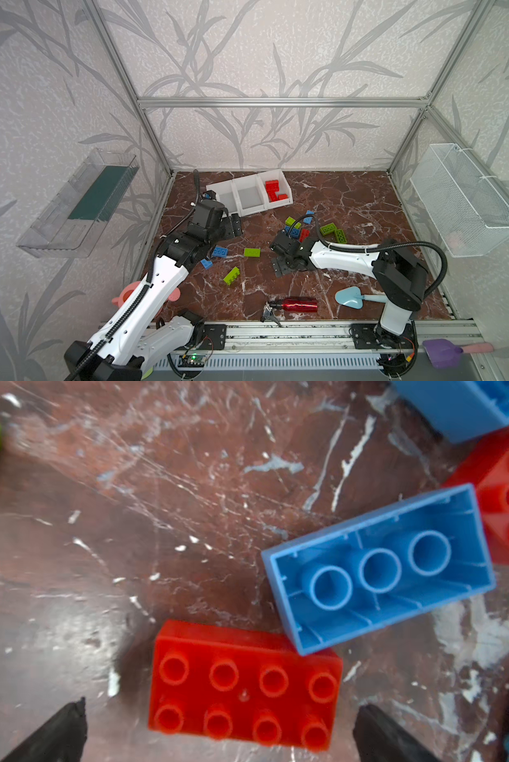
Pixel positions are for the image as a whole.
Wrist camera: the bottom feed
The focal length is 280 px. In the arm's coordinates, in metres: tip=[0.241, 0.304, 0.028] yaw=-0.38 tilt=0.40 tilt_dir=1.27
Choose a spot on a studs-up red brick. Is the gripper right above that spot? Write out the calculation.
Studs-up red brick: at (244, 685)
Where the gripper would land: (213, 716)
Gap right in the picture ≈ 0.011 m
Gap up in the picture ≈ 0.011 m
Picture right, in the arm's axes = (cos(yaw), sin(yaw)) = (cos(-0.38), sin(-0.38)) = (0.929, -0.371)
Picture up, in the arm's axes = (-sin(yaw), cos(yaw)) = (0.371, 0.929)
Move = gap right * picture right + gap up * picture up = 0.011 * (0.929, -0.371) + 0.011 * (0.371, 0.929) = (0.014, 0.006) m
Goal = tip + move = (0.241, 0.304) + (0.014, 0.006) = (0.255, 0.310) m
Length of the move = sqrt(0.014^2 + 0.006^2) = 0.015 m
Lined up (within 0.02 m)? 0.015 < 0.02, so yes
